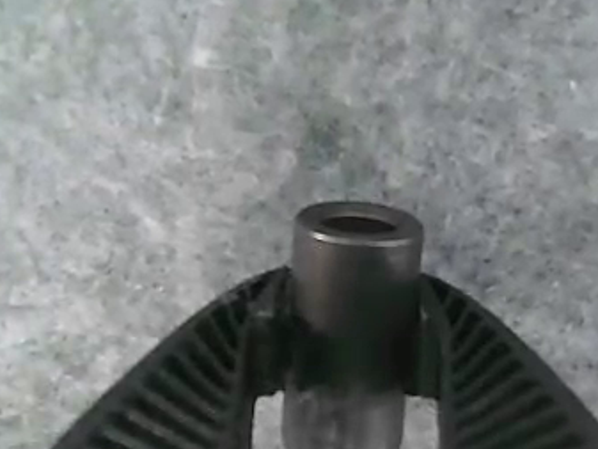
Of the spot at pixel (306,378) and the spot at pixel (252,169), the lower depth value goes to the spot at pixel (306,378).
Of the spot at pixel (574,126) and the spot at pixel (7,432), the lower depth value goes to the spot at pixel (574,126).
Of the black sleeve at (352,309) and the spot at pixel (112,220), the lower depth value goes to the black sleeve at (352,309).
